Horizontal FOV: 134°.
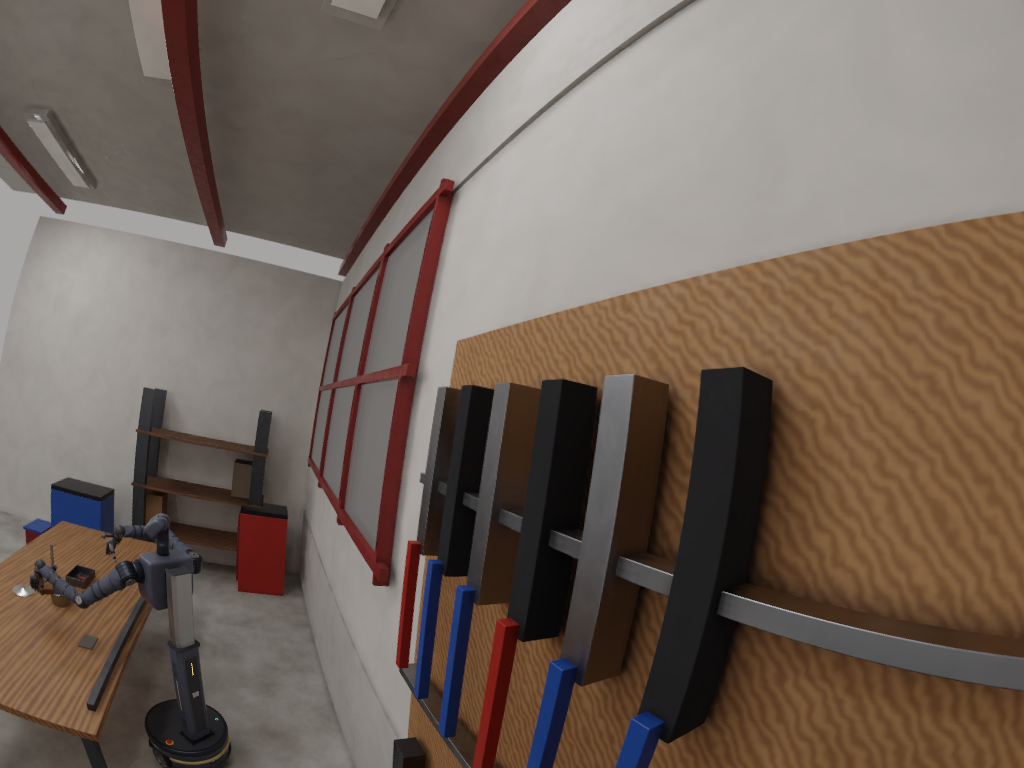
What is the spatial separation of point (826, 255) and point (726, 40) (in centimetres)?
59.9

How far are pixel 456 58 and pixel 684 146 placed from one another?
2.00 m

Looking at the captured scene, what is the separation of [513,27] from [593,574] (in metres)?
2.12

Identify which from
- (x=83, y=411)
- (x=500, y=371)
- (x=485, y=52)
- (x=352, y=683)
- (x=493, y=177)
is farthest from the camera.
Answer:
(x=83, y=411)

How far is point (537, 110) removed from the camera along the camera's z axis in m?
1.28

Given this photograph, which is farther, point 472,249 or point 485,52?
point 485,52

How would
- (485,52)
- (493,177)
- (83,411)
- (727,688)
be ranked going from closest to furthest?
(727,688) → (493,177) → (485,52) → (83,411)

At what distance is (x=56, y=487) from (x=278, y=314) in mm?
3559

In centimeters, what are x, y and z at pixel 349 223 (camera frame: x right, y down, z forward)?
(-180.7, -178.5, 440.4)

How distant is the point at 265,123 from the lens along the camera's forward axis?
2.59m

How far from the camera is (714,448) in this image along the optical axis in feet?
1.46

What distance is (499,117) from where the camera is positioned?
158.6 centimetres

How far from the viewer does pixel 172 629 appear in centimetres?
144.9

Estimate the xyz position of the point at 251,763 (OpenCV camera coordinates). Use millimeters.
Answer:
(-1565, 2280, 1570)

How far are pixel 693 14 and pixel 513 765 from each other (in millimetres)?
1790

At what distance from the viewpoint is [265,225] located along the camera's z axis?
14.865 feet

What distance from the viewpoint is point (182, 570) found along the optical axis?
5.139 ft

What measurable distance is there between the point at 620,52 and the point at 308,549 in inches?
195.56

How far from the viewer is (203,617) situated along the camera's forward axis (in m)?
3.05

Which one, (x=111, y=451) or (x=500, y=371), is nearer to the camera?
(x=500, y=371)

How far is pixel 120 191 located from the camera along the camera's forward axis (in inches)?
133.94

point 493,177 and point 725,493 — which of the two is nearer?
point 725,493

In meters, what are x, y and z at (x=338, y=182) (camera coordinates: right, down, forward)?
(-1.604, -1.863, 3.525)
